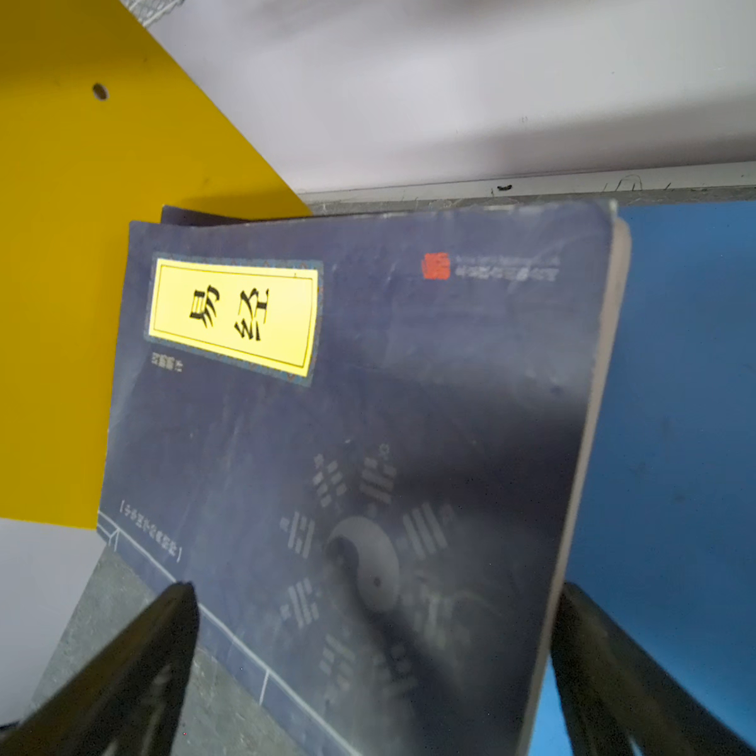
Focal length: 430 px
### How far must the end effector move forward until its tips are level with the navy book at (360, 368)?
0.041 m

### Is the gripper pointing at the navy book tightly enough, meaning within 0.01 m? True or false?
false

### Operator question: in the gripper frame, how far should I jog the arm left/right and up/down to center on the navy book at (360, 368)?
0.001 m left and 0.035 m up

